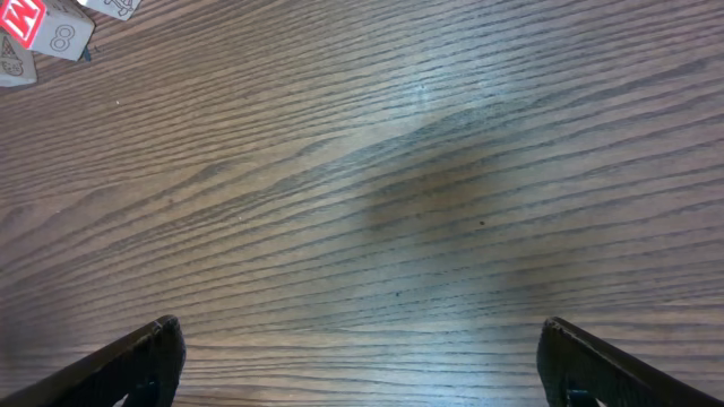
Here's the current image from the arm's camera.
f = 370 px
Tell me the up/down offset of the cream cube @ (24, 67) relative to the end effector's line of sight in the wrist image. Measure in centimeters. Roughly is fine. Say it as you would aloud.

up five centimetres

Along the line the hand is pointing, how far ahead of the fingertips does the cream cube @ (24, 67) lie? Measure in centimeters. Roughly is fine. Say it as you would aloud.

twenty centimetres

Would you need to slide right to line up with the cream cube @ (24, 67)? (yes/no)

no

